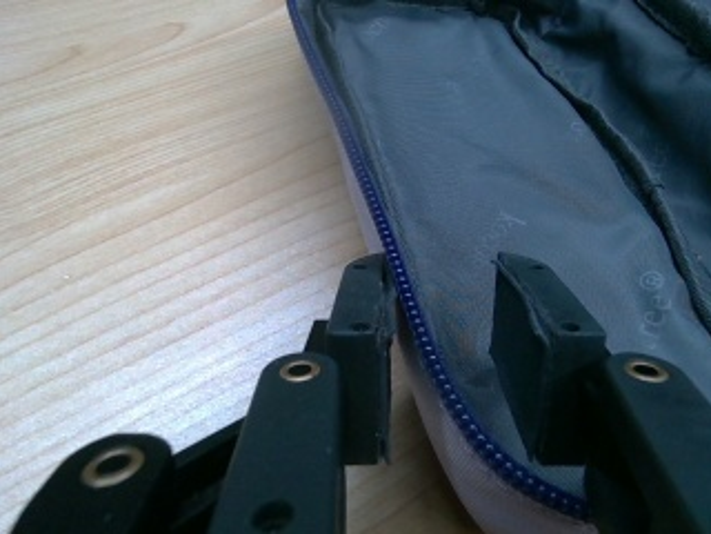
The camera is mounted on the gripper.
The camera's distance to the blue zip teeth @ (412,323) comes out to 0.09 m.
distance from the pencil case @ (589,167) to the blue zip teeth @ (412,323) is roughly 0.12 m
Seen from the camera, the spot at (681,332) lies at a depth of 0.12 m.
